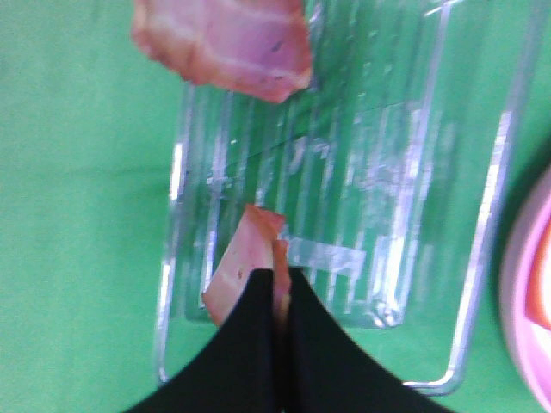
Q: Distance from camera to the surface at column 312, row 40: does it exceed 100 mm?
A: yes
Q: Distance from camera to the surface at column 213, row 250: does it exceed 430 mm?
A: no
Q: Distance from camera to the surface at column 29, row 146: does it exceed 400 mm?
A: no
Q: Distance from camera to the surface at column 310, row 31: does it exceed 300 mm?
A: no
